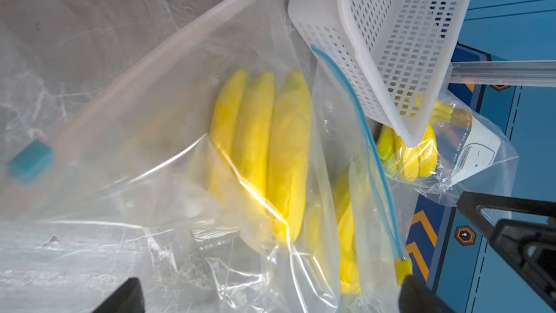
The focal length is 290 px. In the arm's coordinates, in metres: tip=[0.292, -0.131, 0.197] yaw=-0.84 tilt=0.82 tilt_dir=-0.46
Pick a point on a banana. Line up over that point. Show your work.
Banana: at (289, 140)
Spot straight below the gripper: (109, 167)
Error right in the image ≈ 0.120 m
Error up in the image ≈ 0.014 m
Image right, in the arm's axes = (cos(yaw), sin(yaw)) = (cos(-0.84), sin(-0.84)) = (0.667, -0.745)
Image up, in the arm's axes = (-sin(yaw), cos(yaw)) = (0.745, 0.667)
Move = error right × image right + error up × image up = 0.120 × (0.667, -0.745) + 0.014 × (0.745, 0.667) = (0.090, -0.080) m
New position = tip + move = (0.292, -0.131) + (0.090, -0.080) = (0.382, -0.211) m
Length of the move = √(0.090² + (-0.080)²) = 0.120 m
Lined up already (within 0.02 m)? 0.120 ≥ 0.02, so no
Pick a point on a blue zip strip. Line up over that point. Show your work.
Blue zip strip: at (337, 71)
Spot straight below the gripper: (109, 167)
Error right in the image ≈ 0.236 m
Error up in the image ≈ 0.068 m
Image right, in the arm's axes = (cos(yaw), sin(yaw)) = (cos(-0.84), sin(-0.84)) = (0.667, -0.745)
Image up, in the arm's axes = (-sin(yaw), cos(yaw)) = (0.745, 0.667)
Move = error right × image right + error up × image up = 0.236 × (0.667, -0.745) + 0.068 × (0.745, 0.667) = (0.208, -0.130) m
New position = tip + move = (0.292, -0.131) + (0.208, -0.130) = (0.500, -0.261) m
Length of the move = √(0.208² + (-0.130)²) = 0.245 m
Lined up already (within 0.02 m)? 0.245 ≥ 0.02, so no
